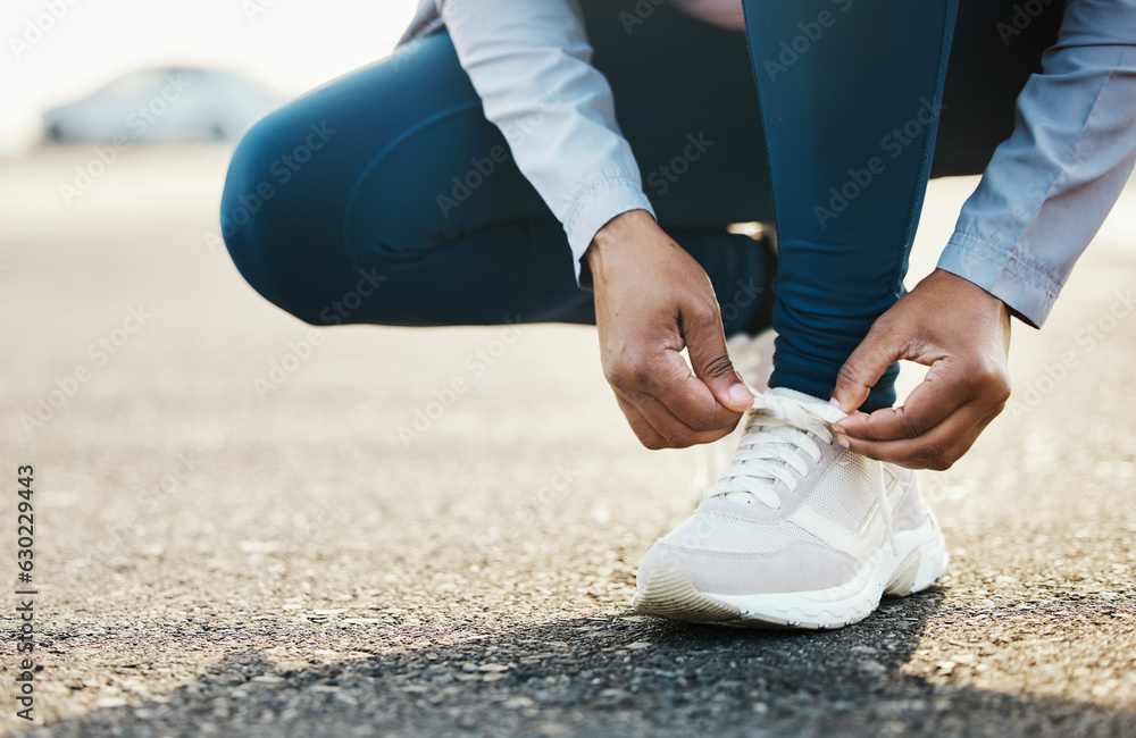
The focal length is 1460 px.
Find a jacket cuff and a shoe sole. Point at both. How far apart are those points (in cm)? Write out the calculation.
Jacket cuff: at (1001, 276), depth ~ 104.1 cm
Shoe sole: at (804, 604), depth ~ 103.7 cm
Difference across the image ~ 27.2 cm
Depth difference = 104.1 - 103.7 = 0.4 cm
Total distance = sqrt(difference across the image**2 + depth difference**2) = sqrt(27.2**2 + 0.4**2) = 27.2 cm
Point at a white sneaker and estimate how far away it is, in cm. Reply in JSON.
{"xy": [794, 531], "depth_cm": 106.3}
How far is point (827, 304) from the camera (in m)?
1.066
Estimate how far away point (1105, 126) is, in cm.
106.1
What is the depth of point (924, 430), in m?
1.020
